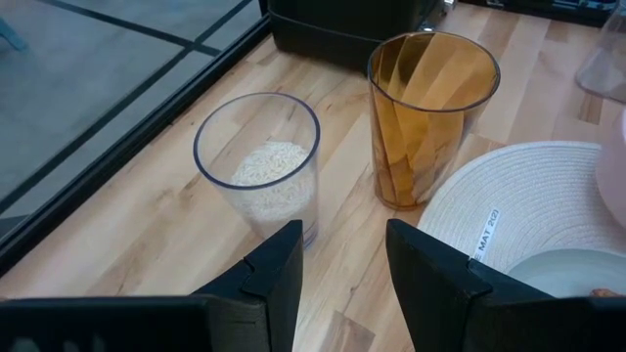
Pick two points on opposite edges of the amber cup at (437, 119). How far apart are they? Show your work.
Real size ~ 7.6 cm
Edges: (371, 123), (476, 117)
Size in pixels = sqrt((476 - 371)**2 + (123 - 117)**2) = 105 px
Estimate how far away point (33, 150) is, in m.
1.69
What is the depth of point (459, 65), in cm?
24.9
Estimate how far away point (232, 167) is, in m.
0.26
